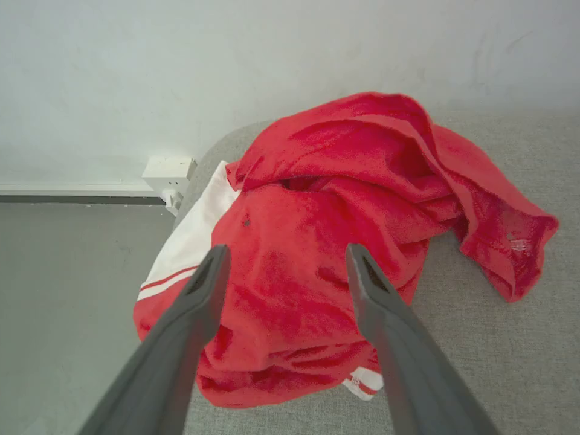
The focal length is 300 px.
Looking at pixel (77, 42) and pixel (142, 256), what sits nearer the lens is pixel (77, 42).
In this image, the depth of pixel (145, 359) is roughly 6 cm.
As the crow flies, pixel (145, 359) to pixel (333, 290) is 9 cm.
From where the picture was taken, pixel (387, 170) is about 15 cm away.
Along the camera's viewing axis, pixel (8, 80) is 50 cm out.
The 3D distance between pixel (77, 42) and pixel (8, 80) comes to 21 cm.
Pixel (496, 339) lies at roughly 17 cm from the camera.
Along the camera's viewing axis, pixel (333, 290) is 14 cm out.
